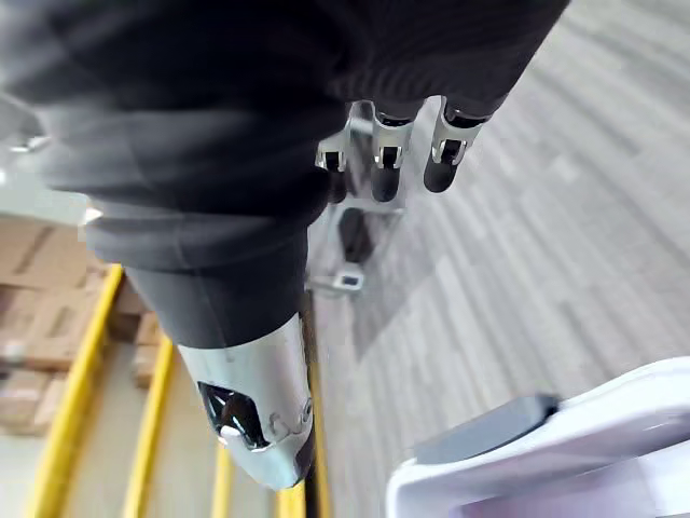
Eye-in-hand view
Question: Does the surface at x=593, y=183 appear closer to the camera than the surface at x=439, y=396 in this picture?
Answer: yes

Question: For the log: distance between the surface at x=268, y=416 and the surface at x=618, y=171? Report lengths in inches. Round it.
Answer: About 33in.

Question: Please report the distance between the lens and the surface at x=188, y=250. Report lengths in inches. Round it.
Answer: The depth is 2in.

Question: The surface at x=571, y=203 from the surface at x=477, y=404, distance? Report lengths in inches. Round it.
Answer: The distance is about 22in.

